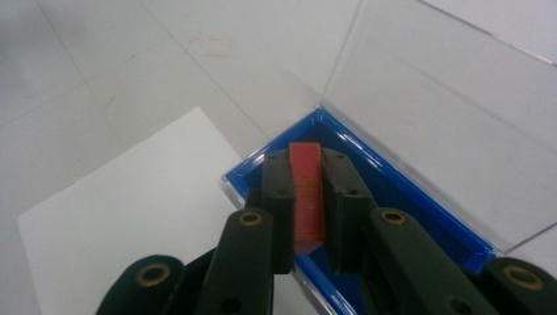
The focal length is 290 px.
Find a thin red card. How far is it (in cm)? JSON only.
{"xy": [306, 190], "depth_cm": 9.4}
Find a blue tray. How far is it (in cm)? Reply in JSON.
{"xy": [401, 197], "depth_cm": 16.7}
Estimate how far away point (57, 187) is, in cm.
20.9
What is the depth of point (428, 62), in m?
0.236
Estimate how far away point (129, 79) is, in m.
0.258
